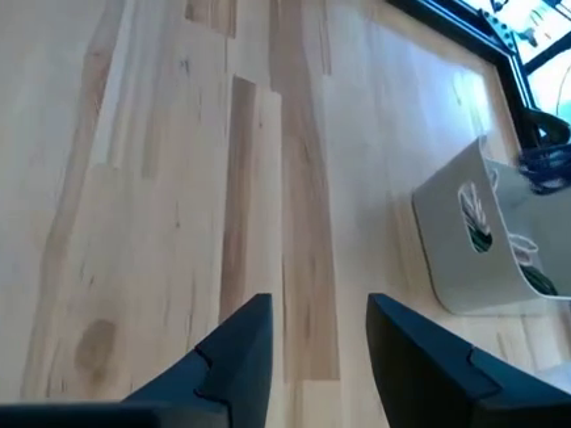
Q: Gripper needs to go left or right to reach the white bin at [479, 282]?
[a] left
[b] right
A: [b] right
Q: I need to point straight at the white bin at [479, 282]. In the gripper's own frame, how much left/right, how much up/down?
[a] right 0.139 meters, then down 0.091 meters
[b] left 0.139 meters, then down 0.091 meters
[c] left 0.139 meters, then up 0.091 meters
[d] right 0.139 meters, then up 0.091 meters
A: [a] right 0.139 meters, then down 0.091 meters
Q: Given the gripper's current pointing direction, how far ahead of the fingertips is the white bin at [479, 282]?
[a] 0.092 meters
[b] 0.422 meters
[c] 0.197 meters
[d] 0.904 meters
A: [c] 0.197 meters
